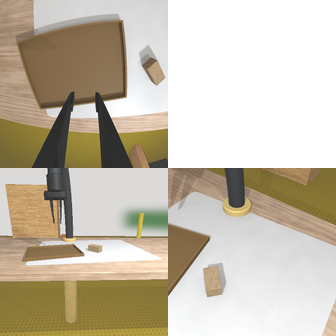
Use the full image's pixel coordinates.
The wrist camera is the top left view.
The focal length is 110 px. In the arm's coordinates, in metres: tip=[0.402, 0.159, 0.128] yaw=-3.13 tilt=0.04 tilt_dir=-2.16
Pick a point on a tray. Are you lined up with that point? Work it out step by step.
Tray: pixel (76, 63)
Going straight down, the gripper lands at: (84, 65)
Offset right in the image ≈ -0.017 m
Offset up in the image ≈ 0.004 m
Image right, in the arm's axes = (cos(yaw), sin(yaw)) = (cos(-3.13), sin(-3.13)) = (-1.000, -0.012)
Image up, in the arm's axes = (-sin(yaw), cos(yaw)) = (0.012, -1.000)
Move = offset right · image right + offset up · image up = -0.017 · (-1.000, -0.012) + 0.004 · (0.012, -1.000) = (0.017, -0.004) m
New position = tip + move = (0.402, 0.159) + (0.017, -0.004) = (0.419, 0.155) m
Distance to move = √(0.017² + (-0.004)²) = 0.017 m
Lined up (within 0.02 m)? 0.017 < 0.02, so yes
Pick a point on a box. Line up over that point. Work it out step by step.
Box: pixel (154, 71)
Going straight down, the gripper lands at: (84, 65)
Offset right in the image ≈ 0.166 m
Offset up in the image ≈ 0.004 m
Image right, in the arm's axes = (cos(yaw), sin(yaw)) = (cos(-3.13), sin(-3.13)) = (-1.000, -0.012)
Image up, in the arm's axes = (-sin(yaw), cos(yaw)) = (0.012, -1.000)
Move = offset right · image right + offset up · image up = 0.166 · (-1.000, -0.012) + 0.004 · (0.012, -1.000) = (-0.166, -0.006) m
New position = tip + move = (0.402, 0.159) + (-0.166, -0.006) = (0.236, 0.153) m
Distance to move = √((-0.166)² + (-0.006)²) = 0.166 m
Lined up before moving (within 0.02 m)? 0.166 ≥ 0.02, so no
